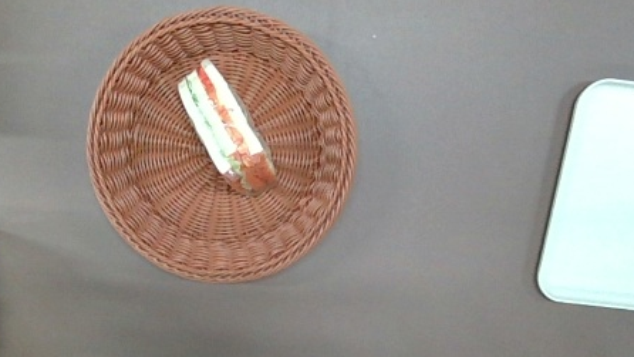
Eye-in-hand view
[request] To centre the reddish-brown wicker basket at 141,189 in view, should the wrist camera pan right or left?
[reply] left
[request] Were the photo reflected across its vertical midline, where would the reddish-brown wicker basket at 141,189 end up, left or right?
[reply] right
